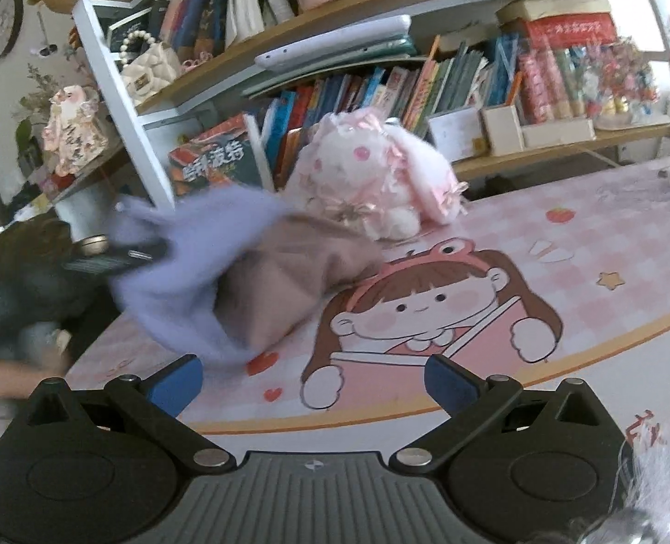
Question: Find an orange-covered book. Give the pixel, then the depth in centimetres.
Answer: (215, 164), 47.9 centimeters

Question: Locate the worktop and estimate the distance from the camera (centimetres).
Answer: (599, 254), 24.9 centimeters

Question: what is distance of the spot at (428, 481) to the camera
Report lengths in centimetres.
Answer: 4.9 centimeters.

